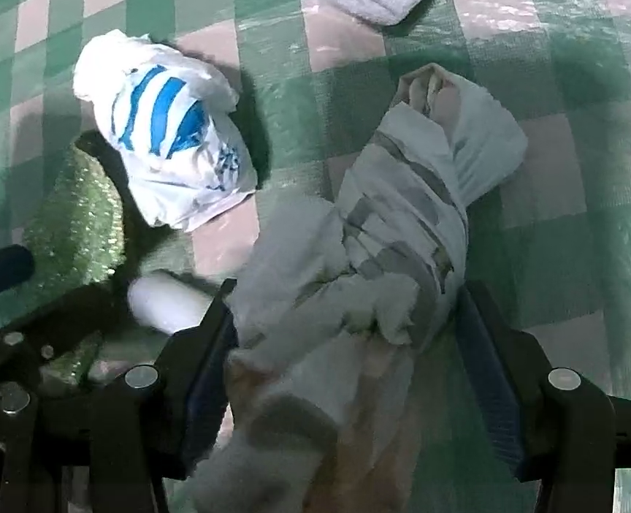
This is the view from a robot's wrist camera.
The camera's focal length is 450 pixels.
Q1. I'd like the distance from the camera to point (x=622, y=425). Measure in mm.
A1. 65mm from the camera.

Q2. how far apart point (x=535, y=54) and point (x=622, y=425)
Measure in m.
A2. Around 0.126m, point to point.

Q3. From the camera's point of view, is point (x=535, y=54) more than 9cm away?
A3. yes

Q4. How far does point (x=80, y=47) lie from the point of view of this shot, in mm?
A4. Around 192mm.

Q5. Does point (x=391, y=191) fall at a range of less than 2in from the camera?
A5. no

